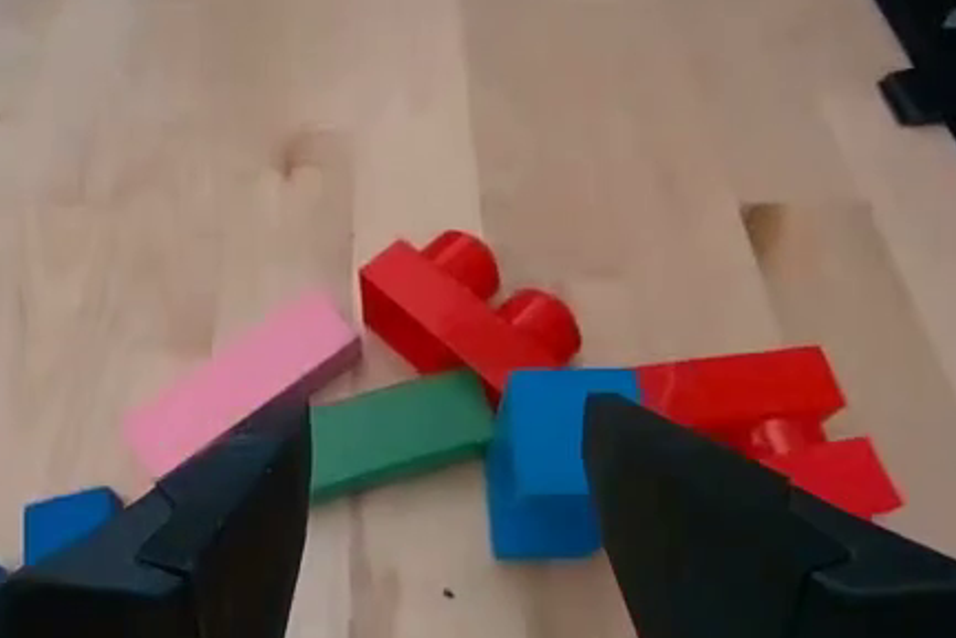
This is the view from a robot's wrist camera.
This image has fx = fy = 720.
the small blue block at 65,517 forward separation from the gripper tips along the tool axis: 3 inches.
the small blue block at 65,517 left/right of gripper: Left.
jaw tips to the pink bar at 299,349 forward along the gripper's pointing direction: 4 inches.
the green bar at 411,427 distance along gripper axis: 3 inches.
